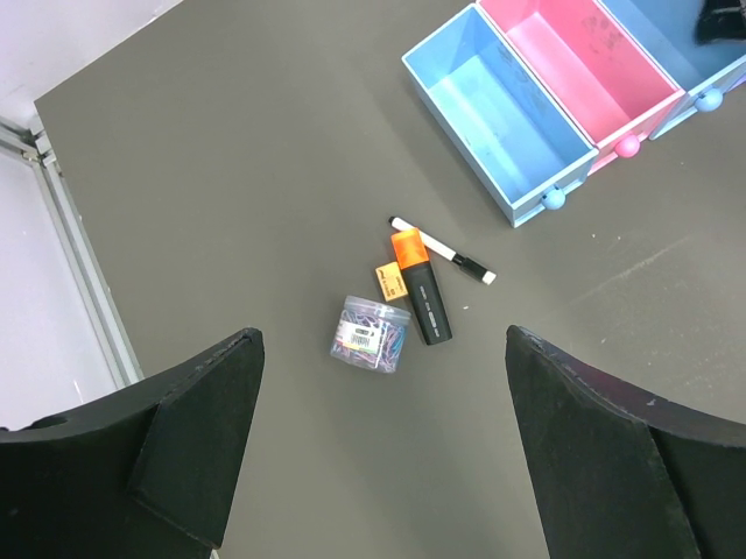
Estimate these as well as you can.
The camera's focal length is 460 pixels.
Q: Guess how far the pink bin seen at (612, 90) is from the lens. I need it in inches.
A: 16.0 in
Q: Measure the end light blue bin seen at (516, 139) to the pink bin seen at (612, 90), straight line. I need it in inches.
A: 3.6 in
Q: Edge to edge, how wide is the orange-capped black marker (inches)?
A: 1.0 in
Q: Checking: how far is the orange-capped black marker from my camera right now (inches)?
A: 16.1 in
